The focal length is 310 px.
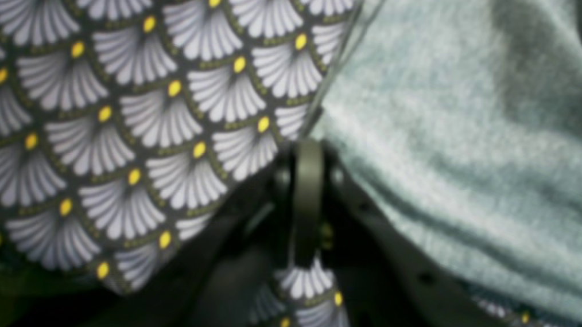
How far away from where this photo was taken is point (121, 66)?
0.417ft

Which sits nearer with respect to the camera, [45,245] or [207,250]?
[207,250]

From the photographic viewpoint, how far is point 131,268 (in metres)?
0.124

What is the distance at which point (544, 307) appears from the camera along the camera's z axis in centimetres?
14.4

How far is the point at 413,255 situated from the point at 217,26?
116 millimetres

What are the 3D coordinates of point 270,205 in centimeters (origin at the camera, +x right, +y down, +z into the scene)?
(-0.6, 1.2, 8.8)

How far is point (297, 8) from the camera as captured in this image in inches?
5.40

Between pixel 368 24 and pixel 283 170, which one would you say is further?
pixel 368 24

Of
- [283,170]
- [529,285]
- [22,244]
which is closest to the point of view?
[283,170]

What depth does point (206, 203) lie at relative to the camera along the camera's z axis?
0.426 feet

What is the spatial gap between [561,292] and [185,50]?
20.8 centimetres

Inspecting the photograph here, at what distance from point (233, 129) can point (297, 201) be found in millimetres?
51

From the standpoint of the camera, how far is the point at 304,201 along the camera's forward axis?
96mm

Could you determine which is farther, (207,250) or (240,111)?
(240,111)

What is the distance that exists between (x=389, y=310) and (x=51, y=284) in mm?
134

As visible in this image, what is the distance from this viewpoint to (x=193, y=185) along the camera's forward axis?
5.10 inches

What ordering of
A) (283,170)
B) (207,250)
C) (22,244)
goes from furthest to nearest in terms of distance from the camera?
(22,244) > (283,170) > (207,250)

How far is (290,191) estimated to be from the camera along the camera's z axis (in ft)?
0.325

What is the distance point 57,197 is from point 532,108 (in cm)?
21.2

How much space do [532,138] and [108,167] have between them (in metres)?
0.190

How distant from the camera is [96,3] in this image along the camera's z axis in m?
0.126

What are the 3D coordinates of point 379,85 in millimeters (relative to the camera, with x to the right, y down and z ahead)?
(40, -35, 140)

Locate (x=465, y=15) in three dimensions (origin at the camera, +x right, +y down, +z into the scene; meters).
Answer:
(0.081, -0.069, 0.145)
